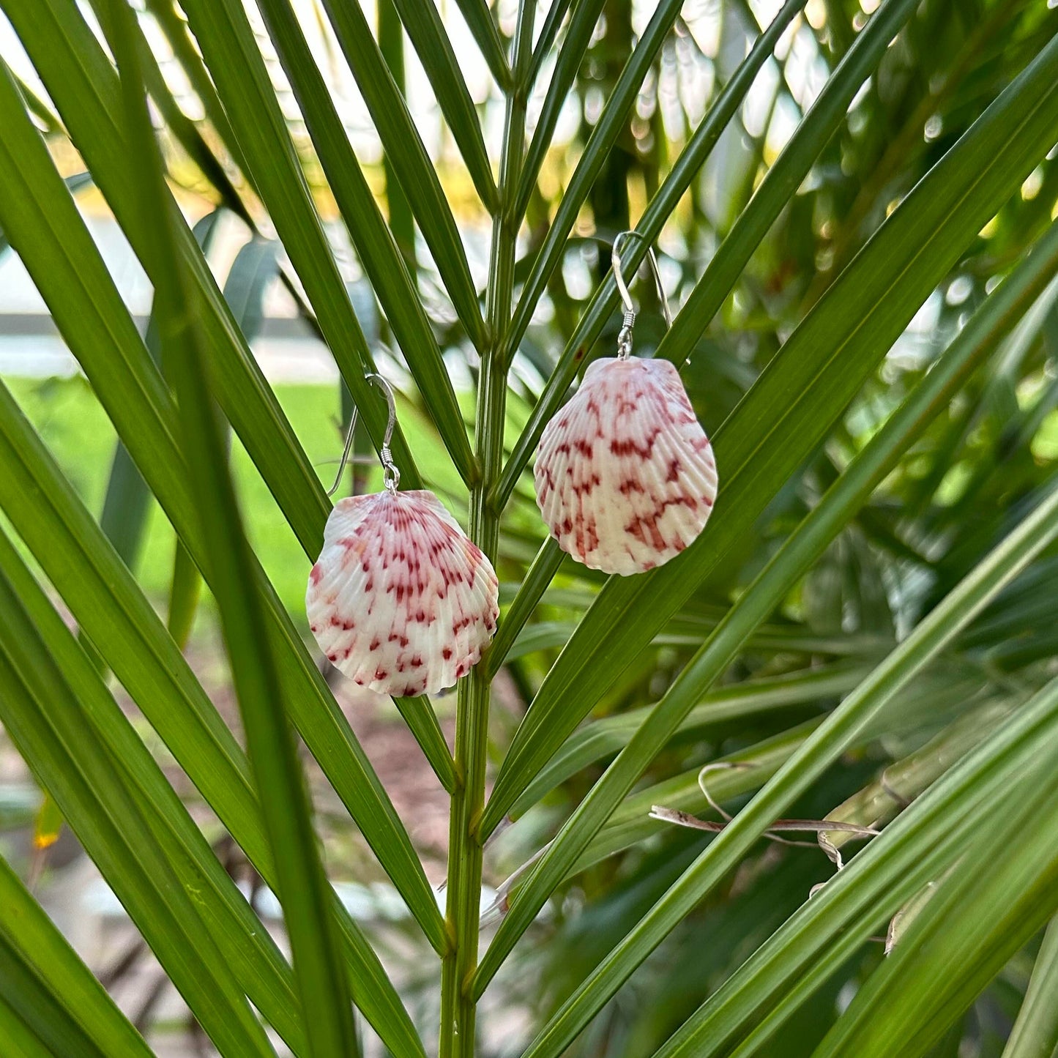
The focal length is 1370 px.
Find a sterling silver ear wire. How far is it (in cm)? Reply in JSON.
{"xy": [627, 296], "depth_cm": 18.0}
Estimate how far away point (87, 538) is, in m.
0.160
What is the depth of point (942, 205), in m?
0.172
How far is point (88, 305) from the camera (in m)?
0.152
